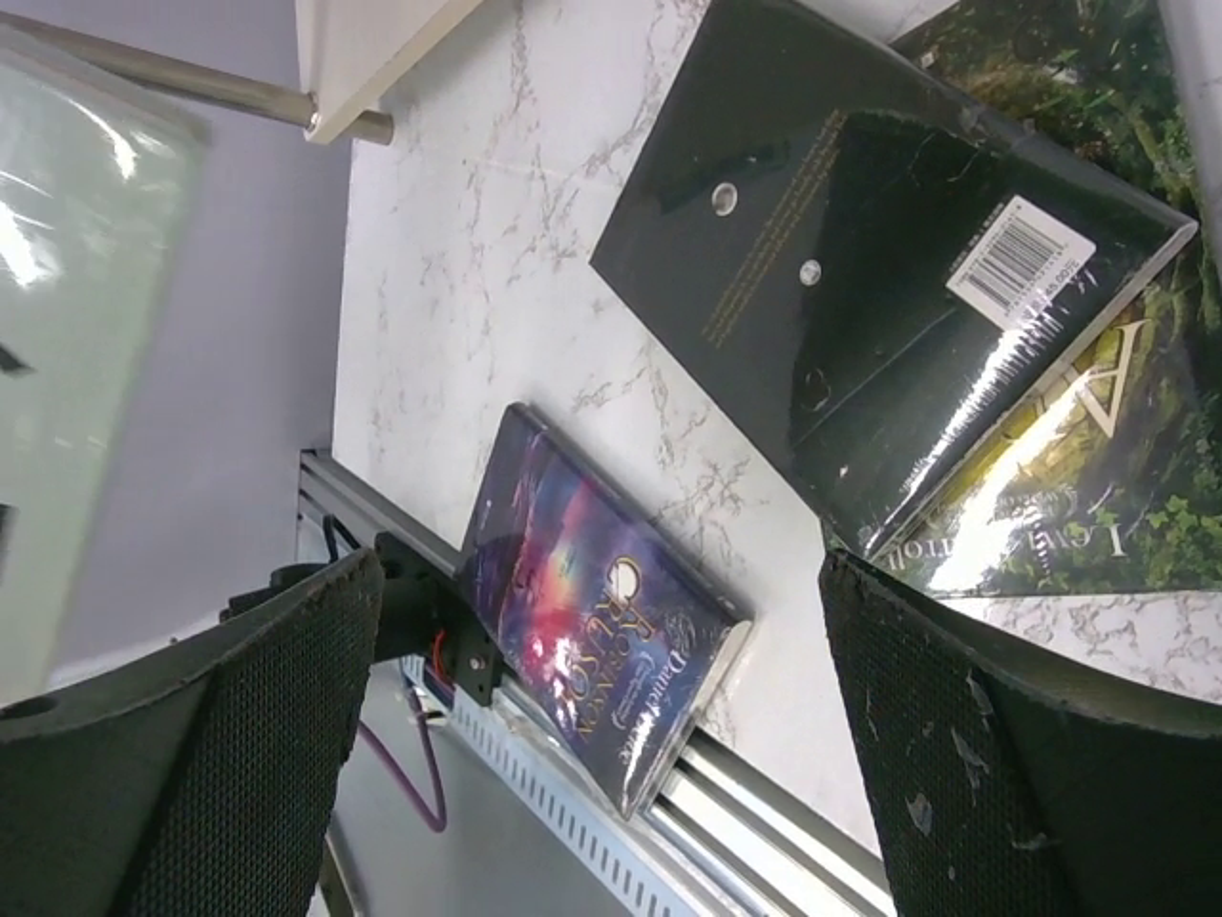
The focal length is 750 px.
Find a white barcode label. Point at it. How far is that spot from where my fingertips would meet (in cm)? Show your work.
Where the fingertips would meet: at (597, 565), depth ≈ 14.9 cm
White barcode label: at (1024, 258), depth ≈ 24.0 cm
Ahead = object depth - fingertip depth = 24.0 - 14.9 = 9.1 cm
Right of the fingertips ≈ 13.7 cm
Down from the fingertips ≈ -8.6 cm
Straight-line distance = sqrt(ahead^2 + right^2 + down^2) = sqrt(9.1^2 + 13.7^2 + (-8.6)^2) = 18.6 cm
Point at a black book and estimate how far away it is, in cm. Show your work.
Position in the image: (867, 258)
Edges: (699, 381), (971, 100)
Size in the image = sqrt((971 - 699)^2 + (381 - 100)^2) = 391 px
True size ≈ 15.0 cm
Distance = focal length * true size / size in the image = 750 * 15.0 / 391 = 28.8 cm
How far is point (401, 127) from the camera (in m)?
0.62
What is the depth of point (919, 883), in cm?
10.2
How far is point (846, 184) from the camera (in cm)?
28.4
